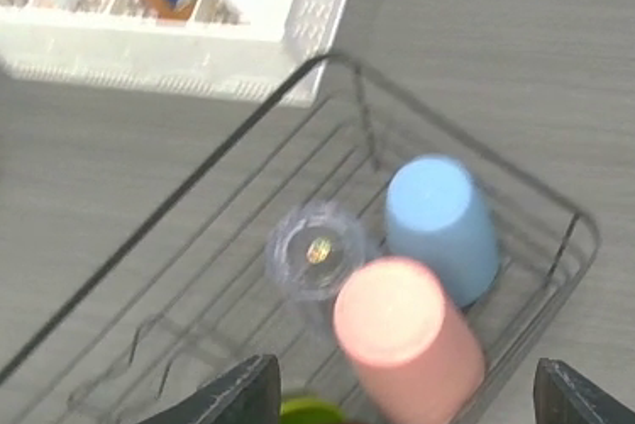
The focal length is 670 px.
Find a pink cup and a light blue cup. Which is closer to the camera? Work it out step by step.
Pink cup: pixel (410, 348), depth ≈ 34.4 cm
Light blue cup: pixel (441, 229), depth ≈ 39.4 cm
Depths: 34.4 < 39.4
Closer: pink cup
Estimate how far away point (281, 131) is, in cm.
58.9
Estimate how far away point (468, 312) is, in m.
0.507
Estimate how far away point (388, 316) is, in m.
0.351
